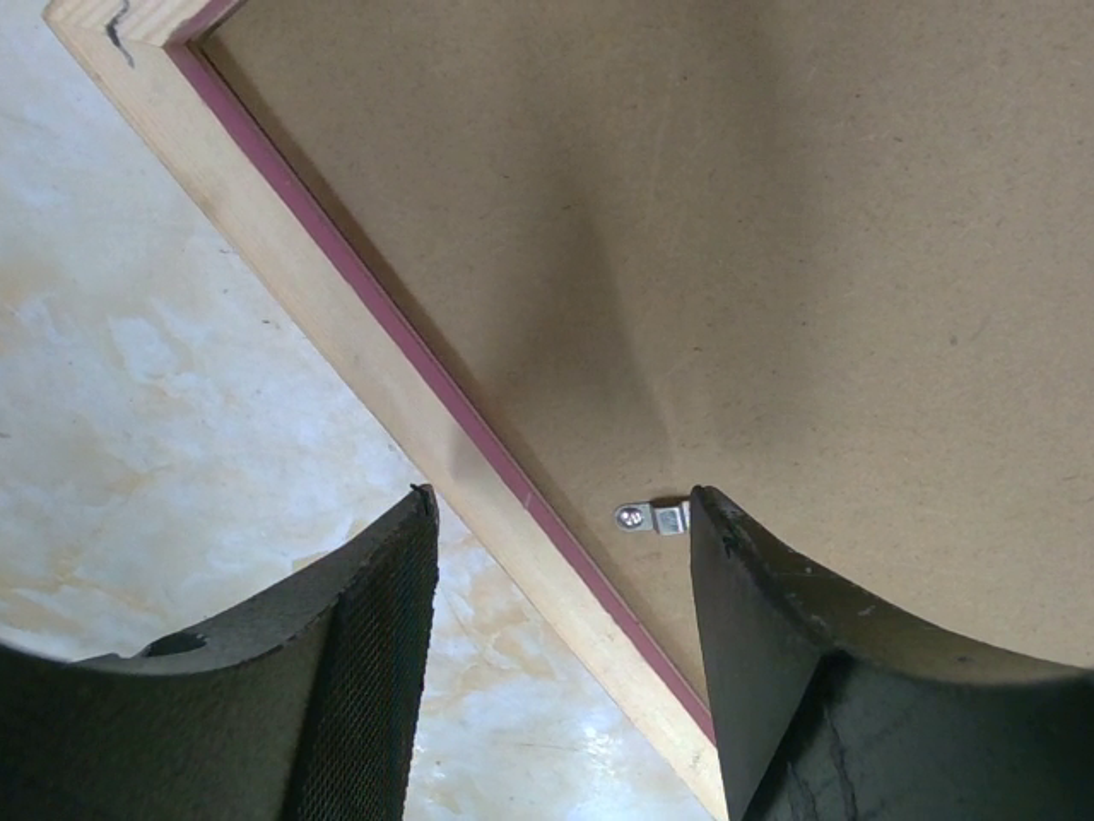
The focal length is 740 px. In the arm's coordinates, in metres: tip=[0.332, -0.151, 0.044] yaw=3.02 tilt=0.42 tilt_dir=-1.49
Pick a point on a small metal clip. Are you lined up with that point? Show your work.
Small metal clip: pixel (662, 517)
Spot straight below the gripper: (575, 449)
Offset right in the image ~ 0.021 m
Offset up in the image ~ -0.018 m
Image right, in the arm's axes = (cos(yaw), sin(yaw)) = (cos(3.02), sin(3.02)) = (-0.993, 0.121)
Image up, in the arm's axes = (-sin(yaw), cos(yaw)) = (-0.121, -0.993)
Move = offset right * image right + offset up * image up = 0.021 * (-0.993, 0.121) + (-0.018) * (-0.121, -0.993) = (-0.019, 0.020) m
Goal = tip + move = (0.332, -0.151) + (-0.019, 0.020) = (0.313, -0.131) m
Length of the move = sqrt((-0.019)**2 + 0.020**2) = 0.028 m
Lined up (within 0.02 m)? 0.028 >= 0.02, so no
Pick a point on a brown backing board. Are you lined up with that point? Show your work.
Brown backing board: pixel (828, 257)
Spot straight below the gripper: (575, 449)
Offset right in the image ~ 0.050 m
Offset up in the image ~ 0.046 m
Image right, in the arm's axes = (cos(yaw), sin(yaw)) = (cos(3.02), sin(3.02)) = (-0.993, 0.121)
Image up, in the arm's axes = (-sin(yaw), cos(yaw)) = (-0.121, -0.993)
Move = offset right * image right + offset up * image up = 0.050 * (-0.993, 0.121) + 0.046 * (-0.121, -0.993) = (-0.055, -0.040) m
Goal = tip + move = (0.332, -0.151) + (-0.055, -0.040) = (0.277, -0.191) m
Length of the move = sqrt((-0.055)**2 + (-0.040)**2) = 0.068 m
Lined up (within 0.02 m)? 0.068 >= 0.02, so no
